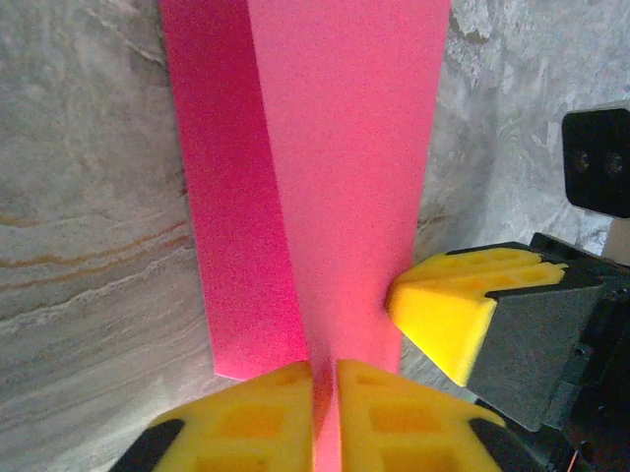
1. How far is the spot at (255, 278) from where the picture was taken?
It's roughly 3.4 in from the lens.
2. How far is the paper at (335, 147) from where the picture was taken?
It's roughly 3.9 in from the lens.
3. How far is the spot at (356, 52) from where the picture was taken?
It's roughly 3.8 in from the lens.
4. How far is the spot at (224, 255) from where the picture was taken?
It's roughly 3.3 in from the lens.
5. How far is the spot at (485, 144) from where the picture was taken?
It's roughly 7.2 in from the lens.
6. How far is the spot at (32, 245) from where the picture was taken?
It's roughly 2.5 in from the lens.
